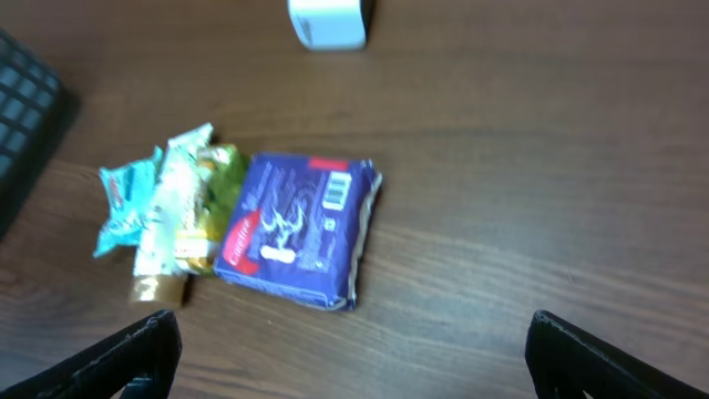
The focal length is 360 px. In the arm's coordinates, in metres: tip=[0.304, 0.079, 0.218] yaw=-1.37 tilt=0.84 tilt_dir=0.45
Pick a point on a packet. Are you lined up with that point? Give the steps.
Packet: pixel (294, 239)
Where the gripper would land if lowered straight down: (423, 336)
Error right in the image ≈ -0.099 m
Error up in the image ≈ 0.076 m
Image right, in the arm's axes = (cos(yaw), sin(yaw)) = (cos(-1.37), sin(-1.37)) = (0.199, -0.980)
Image up, in the arm's axes = (-sin(yaw), cos(yaw)) = (0.980, 0.199)
Move = error right × image right + error up × image up = -0.099 × (0.199, -0.980) + 0.076 × (0.980, 0.199) = (0.055, 0.112) m
Target = tip + move = (0.304, 0.079) + (0.055, 0.112) = (0.359, 0.191) m
Distance to move = √(0.055² + 0.112²) = 0.125 m
Lined up (within 0.02 m)? 0.125 ≥ 0.02, so no
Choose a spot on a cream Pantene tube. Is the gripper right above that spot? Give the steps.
Cream Pantene tube: pixel (158, 276)
Where the gripper would land if lowered straight down: (423, 336)
Error right in the image ≈ -0.248 m
Error up in the image ≈ 0.054 m
Image right, in the arm's axes = (cos(yaw), sin(yaw)) = (cos(-1.37), sin(-1.37)) = (0.199, -0.980)
Image up, in the arm's axes = (-sin(yaw), cos(yaw)) = (0.980, 0.199)
Move = error right × image right + error up × image up = -0.248 × (0.199, -0.980) + 0.054 × (0.980, 0.199) = (0.004, 0.254) m
Target = tip + move = (0.304, 0.079) + (0.004, 0.254) = (0.308, 0.333) m
Distance to move = √(0.004² + 0.254²) = 0.254 m
Lined up (within 0.02 m)? 0.254 ≥ 0.02, so no
